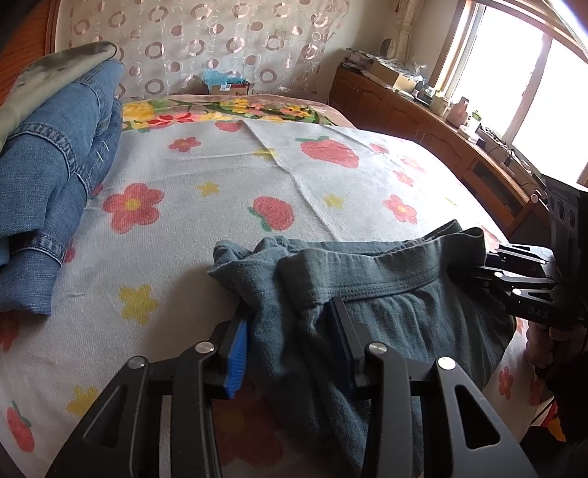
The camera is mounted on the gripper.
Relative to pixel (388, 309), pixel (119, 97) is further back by 1.14 m.
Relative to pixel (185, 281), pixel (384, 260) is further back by 0.03 m.
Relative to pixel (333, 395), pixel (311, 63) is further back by 1.60 m.
